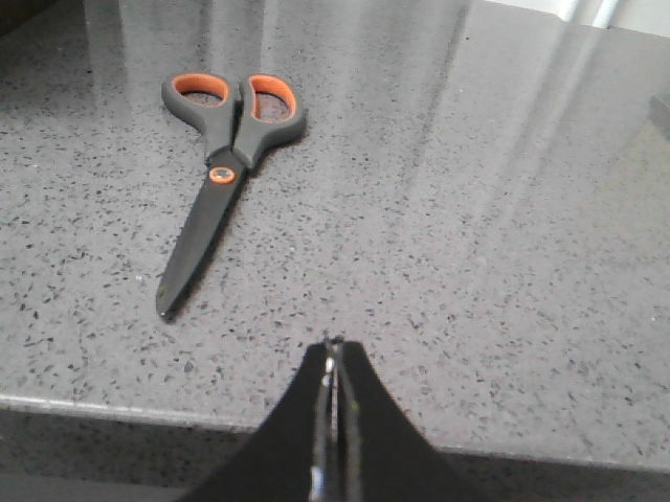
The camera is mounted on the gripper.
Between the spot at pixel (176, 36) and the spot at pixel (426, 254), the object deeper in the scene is the spot at pixel (176, 36).
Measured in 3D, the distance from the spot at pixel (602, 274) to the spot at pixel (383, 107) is 17.2 cm.
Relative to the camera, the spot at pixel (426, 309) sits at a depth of 19.6 cm.
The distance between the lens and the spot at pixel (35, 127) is 24.7 cm.
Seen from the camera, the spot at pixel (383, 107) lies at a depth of 33.9 cm.
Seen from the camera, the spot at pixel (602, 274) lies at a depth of 23.5 cm.
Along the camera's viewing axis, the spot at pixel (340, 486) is 10.8 cm out.
